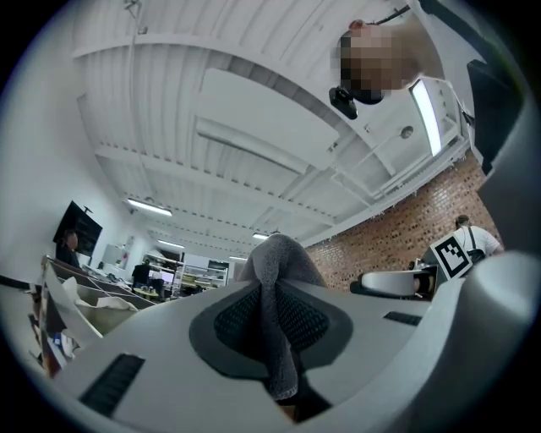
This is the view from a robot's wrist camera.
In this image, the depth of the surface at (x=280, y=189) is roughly 2.48m.
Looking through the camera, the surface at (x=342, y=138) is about 1.48m away.
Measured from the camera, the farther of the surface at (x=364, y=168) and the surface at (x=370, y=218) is the surface at (x=370, y=218).
